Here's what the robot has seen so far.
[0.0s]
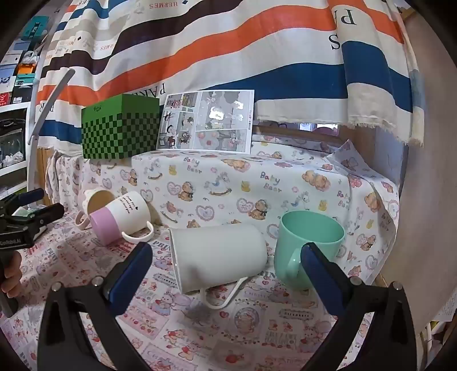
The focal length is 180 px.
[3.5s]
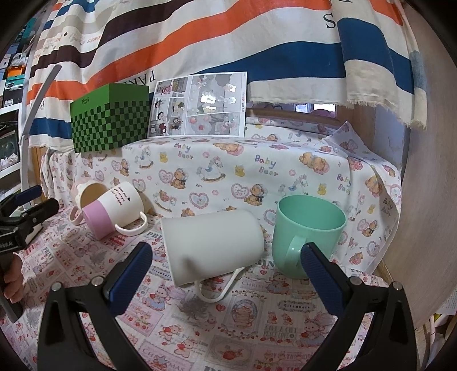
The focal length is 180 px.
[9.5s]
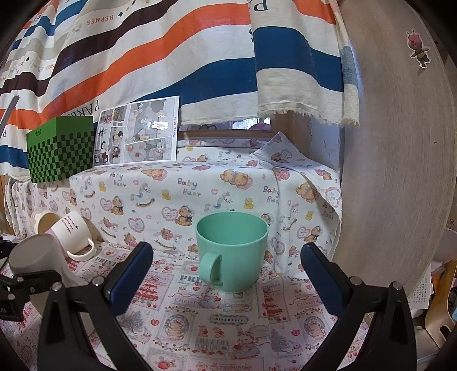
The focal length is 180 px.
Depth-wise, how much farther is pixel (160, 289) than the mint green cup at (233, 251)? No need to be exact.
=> 3cm
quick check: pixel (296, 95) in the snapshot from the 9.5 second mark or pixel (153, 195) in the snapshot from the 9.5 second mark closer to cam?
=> Pixel (296, 95) in the snapshot from the 9.5 second mark
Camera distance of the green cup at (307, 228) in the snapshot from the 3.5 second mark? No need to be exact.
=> 16cm
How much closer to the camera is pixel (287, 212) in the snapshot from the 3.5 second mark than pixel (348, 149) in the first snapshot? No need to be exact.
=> 7cm
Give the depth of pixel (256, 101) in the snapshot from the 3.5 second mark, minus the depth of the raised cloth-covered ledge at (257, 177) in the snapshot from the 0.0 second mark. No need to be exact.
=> 4cm
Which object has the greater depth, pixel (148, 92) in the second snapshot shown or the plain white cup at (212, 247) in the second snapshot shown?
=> Pixel (148, 92) in the second snapshot shown
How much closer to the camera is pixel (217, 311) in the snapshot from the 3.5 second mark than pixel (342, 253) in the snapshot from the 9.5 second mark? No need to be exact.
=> 7cm
